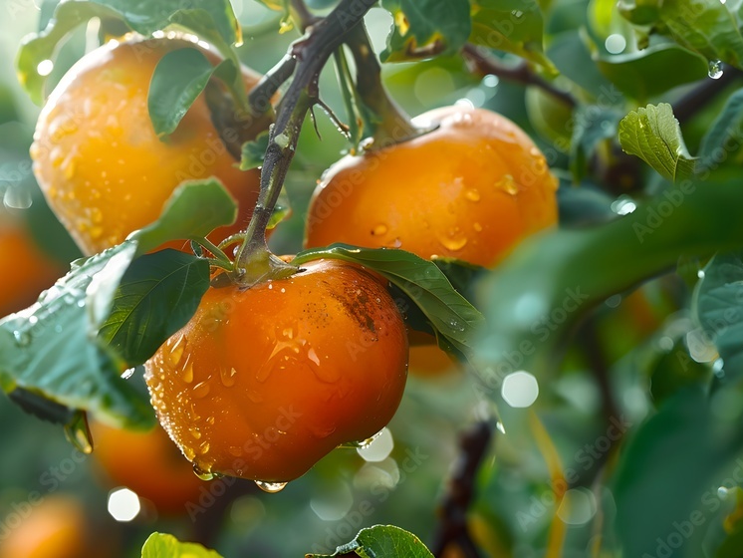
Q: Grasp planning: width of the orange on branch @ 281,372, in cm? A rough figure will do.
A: 7 cm
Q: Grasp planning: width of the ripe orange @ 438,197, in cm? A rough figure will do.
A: 7 cm
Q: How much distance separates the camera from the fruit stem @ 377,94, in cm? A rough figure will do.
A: 38 cm
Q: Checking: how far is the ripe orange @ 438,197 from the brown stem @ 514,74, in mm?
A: 135 mm
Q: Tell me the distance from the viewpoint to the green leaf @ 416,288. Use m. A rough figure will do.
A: 0.33 m
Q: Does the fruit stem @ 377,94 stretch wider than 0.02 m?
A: no
